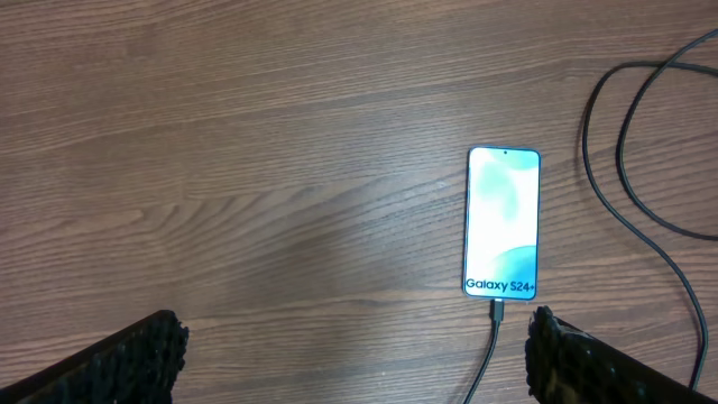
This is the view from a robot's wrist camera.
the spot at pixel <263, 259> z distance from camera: 39 cm
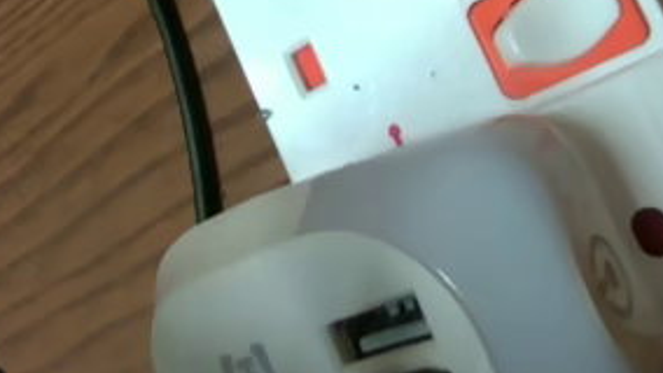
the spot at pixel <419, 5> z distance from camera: 11 cm
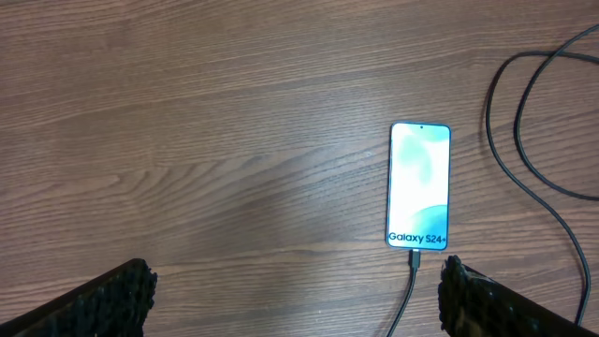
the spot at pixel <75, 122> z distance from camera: 40 cm
